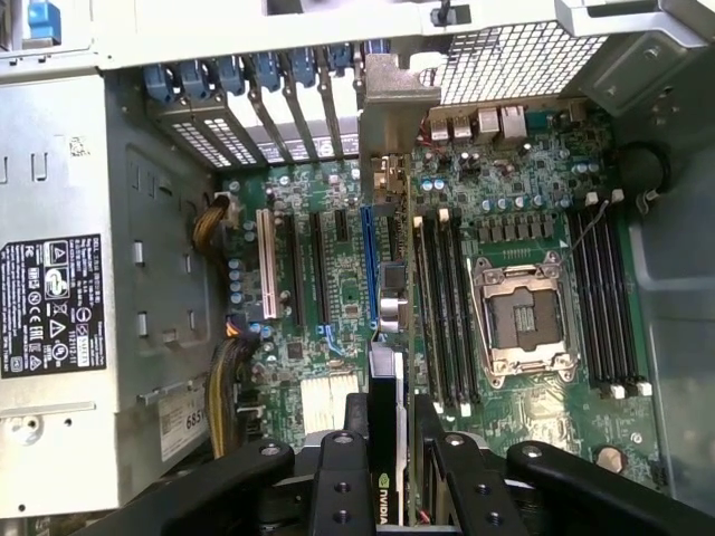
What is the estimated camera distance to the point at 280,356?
34.7 centimetres

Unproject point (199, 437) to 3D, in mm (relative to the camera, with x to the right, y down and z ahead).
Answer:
(-106, 110, 294)

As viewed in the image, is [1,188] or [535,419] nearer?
[1,188]

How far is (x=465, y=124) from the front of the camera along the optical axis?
1.117 feet

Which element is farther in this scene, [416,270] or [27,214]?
[416,270]

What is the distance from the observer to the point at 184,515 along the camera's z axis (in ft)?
0.26

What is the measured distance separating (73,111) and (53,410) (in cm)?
14.4

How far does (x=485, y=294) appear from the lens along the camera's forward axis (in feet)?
1.12

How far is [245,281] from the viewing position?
0.35m

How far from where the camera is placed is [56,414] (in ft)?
0.67

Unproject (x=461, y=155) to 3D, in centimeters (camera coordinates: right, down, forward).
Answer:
(8.1, -9.1, 34.5)

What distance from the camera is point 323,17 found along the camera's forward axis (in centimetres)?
21.0

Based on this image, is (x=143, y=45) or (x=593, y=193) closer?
(x=143, y=45)

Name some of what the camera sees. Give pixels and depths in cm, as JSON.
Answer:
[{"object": "motherboard", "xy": [469, 223], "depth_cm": 35.1}]

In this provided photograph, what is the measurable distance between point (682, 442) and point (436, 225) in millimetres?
236

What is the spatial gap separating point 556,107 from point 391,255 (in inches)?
6.80

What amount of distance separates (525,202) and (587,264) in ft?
0.22

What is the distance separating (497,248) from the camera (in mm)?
350
